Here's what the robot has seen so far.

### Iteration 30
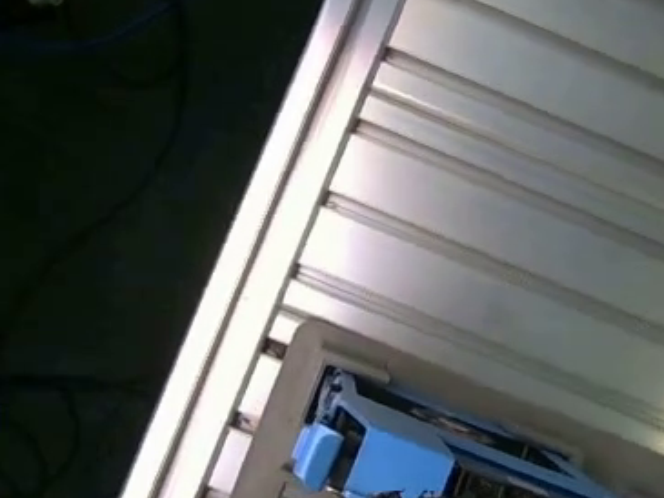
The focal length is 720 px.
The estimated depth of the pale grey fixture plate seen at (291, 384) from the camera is 13.8 inches.
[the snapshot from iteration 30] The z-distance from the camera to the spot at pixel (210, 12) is 47.7 inches.

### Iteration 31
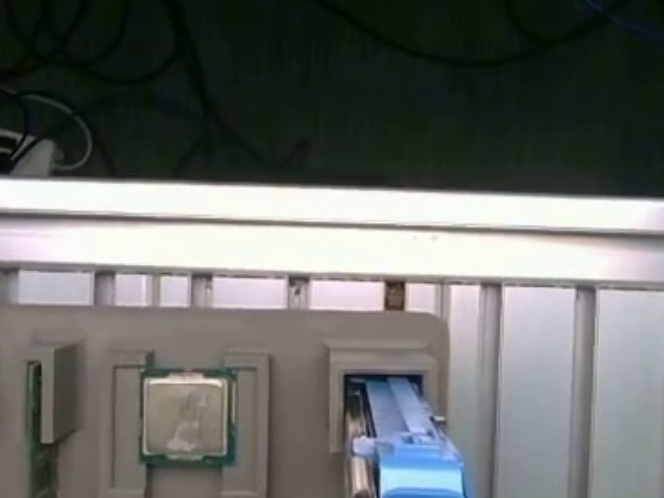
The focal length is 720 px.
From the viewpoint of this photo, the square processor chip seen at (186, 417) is 10.9 inches away.
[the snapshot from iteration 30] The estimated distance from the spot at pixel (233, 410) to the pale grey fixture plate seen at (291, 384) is 1.3 inches.
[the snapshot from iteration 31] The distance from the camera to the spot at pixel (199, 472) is 11.4 inches.

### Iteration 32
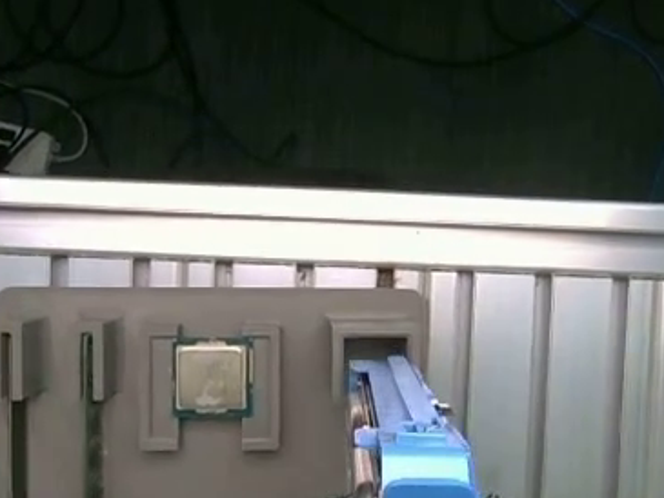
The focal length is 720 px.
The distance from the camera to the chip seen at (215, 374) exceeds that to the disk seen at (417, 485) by 7.9 inches.
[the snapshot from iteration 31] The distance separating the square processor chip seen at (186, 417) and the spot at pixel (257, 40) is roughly 36.8 inches.

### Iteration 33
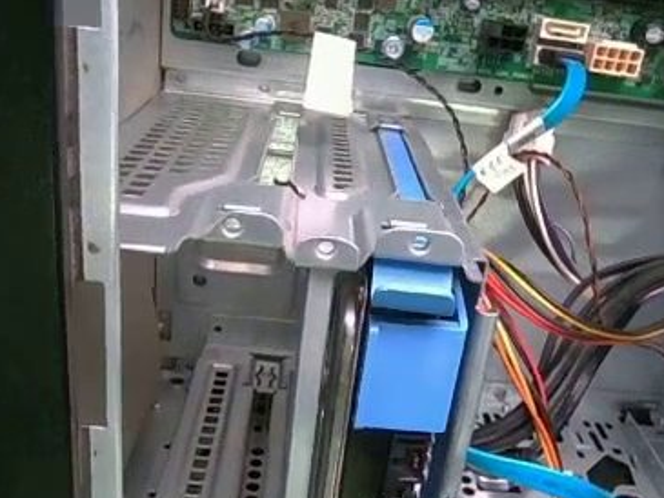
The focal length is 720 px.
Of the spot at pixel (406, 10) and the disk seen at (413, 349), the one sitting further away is the spot at pixel (406, 10).
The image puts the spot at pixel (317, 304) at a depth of 5.9 inches.
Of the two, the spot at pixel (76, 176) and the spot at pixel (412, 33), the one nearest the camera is the spot at pixel (76, 176).
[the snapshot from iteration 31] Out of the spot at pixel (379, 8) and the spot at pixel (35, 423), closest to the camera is the spot at pixel (35, 423).

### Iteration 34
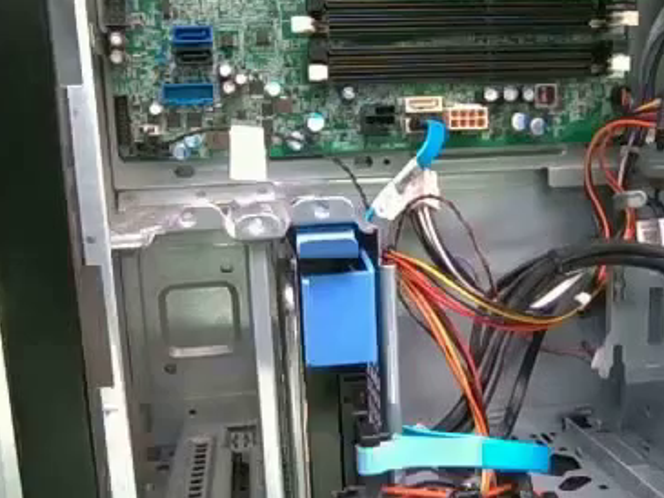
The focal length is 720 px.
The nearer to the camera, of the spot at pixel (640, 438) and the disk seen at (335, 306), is the disk seen at (335, 306).
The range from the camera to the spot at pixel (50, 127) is 6.9 inches.
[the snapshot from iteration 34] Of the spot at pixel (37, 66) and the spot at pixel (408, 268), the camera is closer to the spot at pixel (37, 66).
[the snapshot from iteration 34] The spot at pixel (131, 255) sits 13.9 inches from the camera.
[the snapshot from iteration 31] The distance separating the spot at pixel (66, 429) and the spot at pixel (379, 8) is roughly 38.3 inches.
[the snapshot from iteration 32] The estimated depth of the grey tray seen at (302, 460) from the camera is 13.7 inches.
